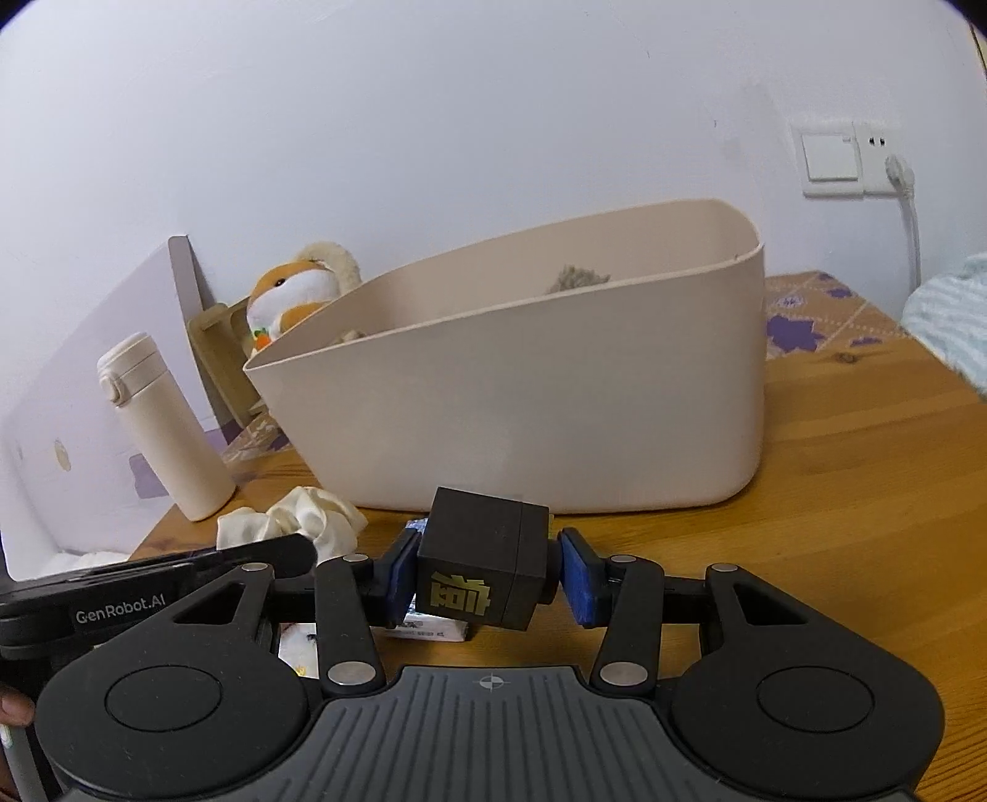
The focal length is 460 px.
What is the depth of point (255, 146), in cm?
45.0
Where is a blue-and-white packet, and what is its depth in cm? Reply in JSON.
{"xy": [432, 627], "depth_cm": 19.2}
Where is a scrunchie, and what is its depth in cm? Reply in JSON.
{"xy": [303, 522], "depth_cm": 20.6}
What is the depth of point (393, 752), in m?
0.043
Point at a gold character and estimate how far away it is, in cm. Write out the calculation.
Pixel: (475, 598)
Opposite edges: (430, 587), (488, 599)
Size in pixels = sqrt((488 - 430)^2 + (599 - 587)^2) = 59 px
Actual size ≈ 1.7 cm
Distance = focal length * actual size / size in pixels = 460 * 1.7 / 59 = 13.3 cm
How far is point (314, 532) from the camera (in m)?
0.205
